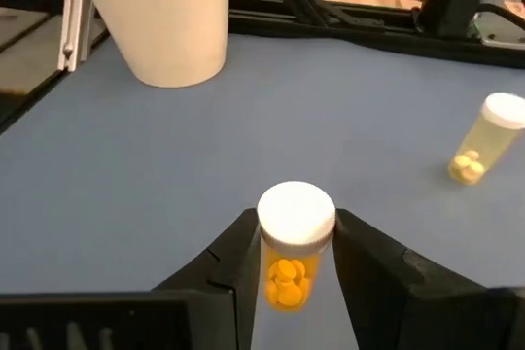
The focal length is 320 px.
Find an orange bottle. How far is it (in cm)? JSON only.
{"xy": [294, 255], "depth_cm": 10.3}
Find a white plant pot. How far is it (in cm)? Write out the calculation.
Location: (167, 39)
Edge pixels: (116, 43), (227, 43)
Size in the image = 227 - 116 = 111 px
Physical size ~ 9.8 cm
Depth = focal length * physical size / size in the image = 320 * 9.8 / 111 = 28.3 cm
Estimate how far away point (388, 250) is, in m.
0.076
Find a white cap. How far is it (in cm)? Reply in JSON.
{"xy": [509, 110], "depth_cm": 18.9}
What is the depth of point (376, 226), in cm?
20.5
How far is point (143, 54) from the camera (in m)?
0.273
